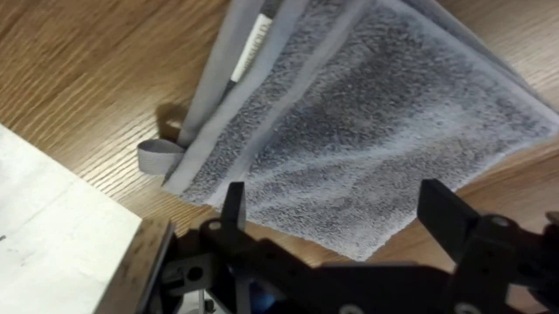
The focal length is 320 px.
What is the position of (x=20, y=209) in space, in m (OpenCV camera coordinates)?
(-1.075, 0.218, 1.337)

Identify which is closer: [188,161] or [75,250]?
[188,161]

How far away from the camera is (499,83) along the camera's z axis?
0.158 metres

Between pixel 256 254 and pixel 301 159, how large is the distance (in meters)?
0.111

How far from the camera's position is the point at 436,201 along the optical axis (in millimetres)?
146

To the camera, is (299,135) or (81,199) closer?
(299,135)

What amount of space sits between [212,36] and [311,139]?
0.261ft

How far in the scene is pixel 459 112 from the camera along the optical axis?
0.560ft

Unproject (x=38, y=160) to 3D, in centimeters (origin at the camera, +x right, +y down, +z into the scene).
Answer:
(-87.4, 1.2, 116.8)

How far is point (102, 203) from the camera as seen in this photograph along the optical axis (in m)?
1.314

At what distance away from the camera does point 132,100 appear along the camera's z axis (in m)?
0.198

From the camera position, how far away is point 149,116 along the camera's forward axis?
205 mm

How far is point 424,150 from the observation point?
0.645ft

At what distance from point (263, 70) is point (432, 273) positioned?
0.122 meters

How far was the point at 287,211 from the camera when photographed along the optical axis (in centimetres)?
23.1

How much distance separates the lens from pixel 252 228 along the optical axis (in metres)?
0.275

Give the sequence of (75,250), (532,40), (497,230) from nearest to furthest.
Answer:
1. (497,230)
2. (532,40)
3. (75,250)

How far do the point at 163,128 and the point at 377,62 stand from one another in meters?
0.138

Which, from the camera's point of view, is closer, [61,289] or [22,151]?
[22,151]

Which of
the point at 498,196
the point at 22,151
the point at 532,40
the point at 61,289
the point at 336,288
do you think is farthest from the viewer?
the point at 61,289

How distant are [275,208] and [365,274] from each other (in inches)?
5.48

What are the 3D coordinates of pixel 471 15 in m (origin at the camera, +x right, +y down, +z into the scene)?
(0.099, -0.073, 0.165)

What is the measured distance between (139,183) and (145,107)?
7.0cm
